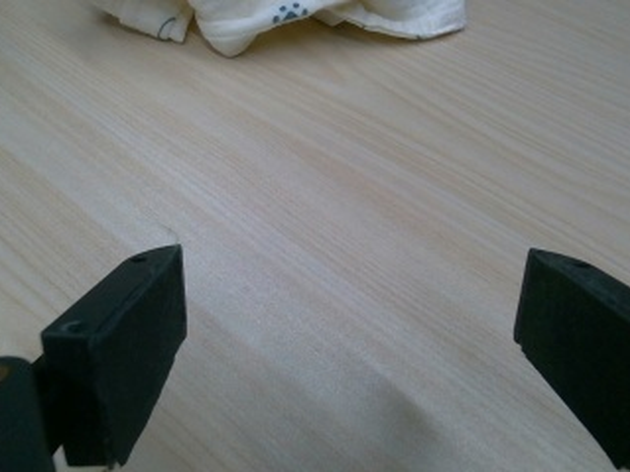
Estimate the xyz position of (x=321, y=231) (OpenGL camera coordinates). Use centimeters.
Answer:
(0.2, 0.2, -15.4)

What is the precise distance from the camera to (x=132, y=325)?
0.228 feet

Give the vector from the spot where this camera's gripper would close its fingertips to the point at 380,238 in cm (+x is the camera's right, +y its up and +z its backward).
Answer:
(1.7, 0.5, -4.4)

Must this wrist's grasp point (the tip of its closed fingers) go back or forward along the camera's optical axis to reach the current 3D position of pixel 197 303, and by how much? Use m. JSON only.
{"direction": "forward", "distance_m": 0.018}

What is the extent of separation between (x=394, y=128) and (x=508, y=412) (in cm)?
12.4

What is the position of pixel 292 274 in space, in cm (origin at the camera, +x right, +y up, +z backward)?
(-0.8, -1.3, -14.2)

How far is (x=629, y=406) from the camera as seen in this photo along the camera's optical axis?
0.220 feet

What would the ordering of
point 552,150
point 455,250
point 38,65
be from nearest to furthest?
point 455,250, point 38,65, point 552,150

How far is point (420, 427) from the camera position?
0.120 meters

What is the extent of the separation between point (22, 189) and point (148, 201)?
0.138 feet

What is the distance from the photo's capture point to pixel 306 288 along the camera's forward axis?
140 mm

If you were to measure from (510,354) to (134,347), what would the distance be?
0.116 m

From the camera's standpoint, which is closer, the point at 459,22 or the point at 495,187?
the point at 495,187

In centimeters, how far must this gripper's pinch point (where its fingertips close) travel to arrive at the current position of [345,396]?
4.0

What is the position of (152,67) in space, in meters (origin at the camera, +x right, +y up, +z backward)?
(-0.074, 0.077, -0.193)

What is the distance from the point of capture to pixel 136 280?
0.076 m

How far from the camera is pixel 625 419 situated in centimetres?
6.8

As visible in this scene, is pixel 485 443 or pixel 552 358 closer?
pixel 552 358

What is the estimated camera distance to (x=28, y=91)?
172 mm

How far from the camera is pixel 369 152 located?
7.21 inches

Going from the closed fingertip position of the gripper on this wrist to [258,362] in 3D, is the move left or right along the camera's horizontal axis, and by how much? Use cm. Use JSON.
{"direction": "left", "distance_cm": 2.3}

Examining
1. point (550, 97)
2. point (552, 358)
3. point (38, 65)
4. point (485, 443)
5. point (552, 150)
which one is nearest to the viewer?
point (552, 358)

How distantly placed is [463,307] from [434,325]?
0.045 feet

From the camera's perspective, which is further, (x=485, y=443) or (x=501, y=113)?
(x=501, y=113)

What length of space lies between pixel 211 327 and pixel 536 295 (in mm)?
87

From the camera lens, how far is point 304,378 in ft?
0.402

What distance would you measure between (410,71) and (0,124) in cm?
18.8
